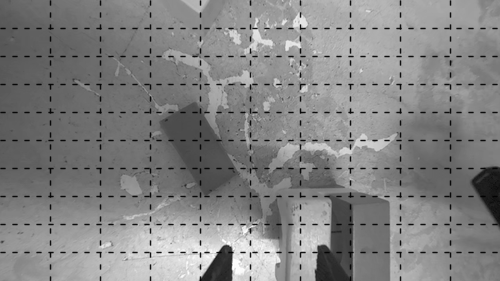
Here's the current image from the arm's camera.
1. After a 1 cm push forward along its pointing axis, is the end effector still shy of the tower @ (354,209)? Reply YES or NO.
YES.
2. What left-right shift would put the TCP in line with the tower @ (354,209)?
5.2 cm right.
